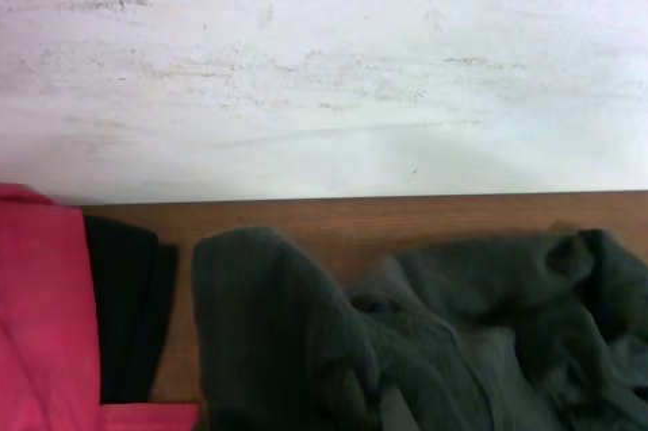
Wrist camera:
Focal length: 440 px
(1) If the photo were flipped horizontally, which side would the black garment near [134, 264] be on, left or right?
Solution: right
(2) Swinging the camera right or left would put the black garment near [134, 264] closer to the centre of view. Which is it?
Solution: left
